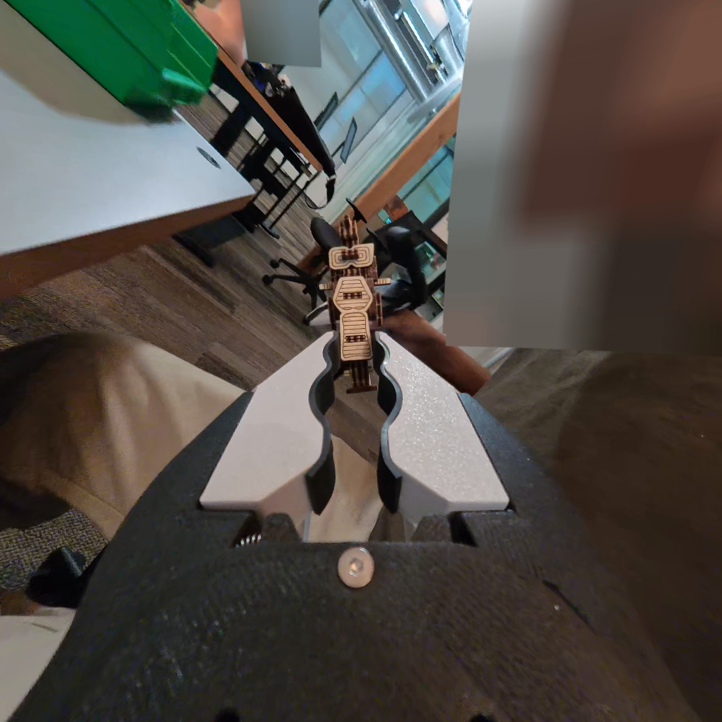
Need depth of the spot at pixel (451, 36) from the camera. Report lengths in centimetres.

about 374.1cm

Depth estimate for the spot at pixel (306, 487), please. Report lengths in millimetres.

about 68mm

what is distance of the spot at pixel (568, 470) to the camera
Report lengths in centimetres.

about 18.4cm

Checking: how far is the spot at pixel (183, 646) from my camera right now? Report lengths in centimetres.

about 4.2cm

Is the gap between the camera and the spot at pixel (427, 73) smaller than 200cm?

no

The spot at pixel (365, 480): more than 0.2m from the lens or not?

yes

